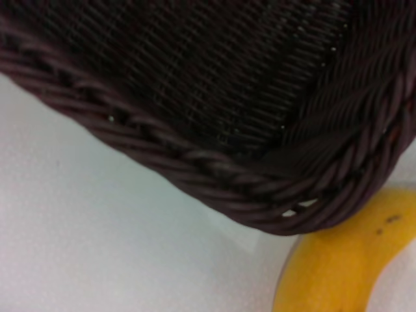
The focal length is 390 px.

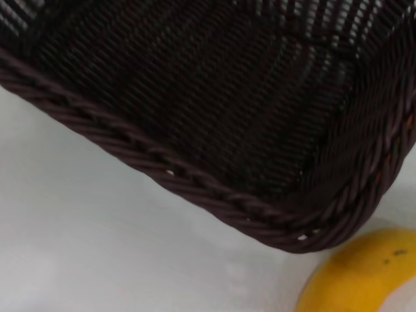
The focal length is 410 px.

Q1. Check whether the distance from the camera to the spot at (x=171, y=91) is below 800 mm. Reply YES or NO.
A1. YES

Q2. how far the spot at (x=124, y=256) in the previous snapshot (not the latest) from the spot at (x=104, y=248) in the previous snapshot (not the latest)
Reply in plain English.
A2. A string stretched from the spot at (x=124, y=256) in the previous snapshot (not the latest) to the spot at (x=104, y=248) in the previous snapshot (not the latest) would measure 12 mm.

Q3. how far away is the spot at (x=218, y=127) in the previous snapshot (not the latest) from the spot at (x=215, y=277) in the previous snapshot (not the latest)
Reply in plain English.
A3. Taking depth into account, the spot at (x=215, y=277) in the previous snapshot (not the latest) and the spot at (x=218, y=127) in the previous snapshot (not the latest) are 89 mm apart.

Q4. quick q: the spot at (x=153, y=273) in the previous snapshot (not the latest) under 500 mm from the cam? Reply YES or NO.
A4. YES

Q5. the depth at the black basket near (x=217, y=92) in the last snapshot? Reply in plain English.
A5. As far as I can tell, the black basket near (x=217, y=92) in the last snapshot is 335 mm from the camera.

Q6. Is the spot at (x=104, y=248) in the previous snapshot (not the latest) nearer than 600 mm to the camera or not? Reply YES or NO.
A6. YES

